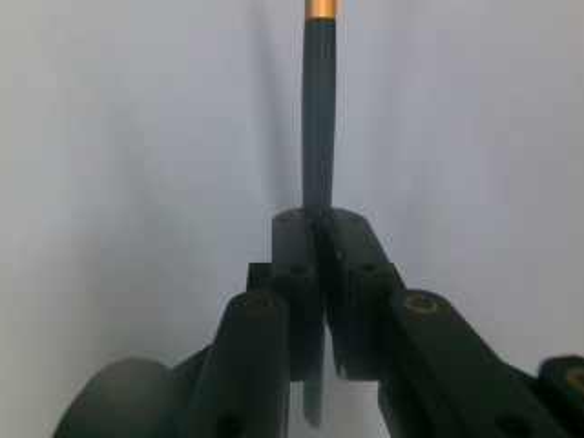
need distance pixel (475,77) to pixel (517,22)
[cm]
I get 2.7 centimeters.
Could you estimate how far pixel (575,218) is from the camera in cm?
Estimated at 13.9 centimeters.
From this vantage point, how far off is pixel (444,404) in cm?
It's 5.0 centimeters away.
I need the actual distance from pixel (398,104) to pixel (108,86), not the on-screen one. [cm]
Around 10.9 centimeters.
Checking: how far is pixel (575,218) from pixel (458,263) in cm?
Around 4.4 centimeters.
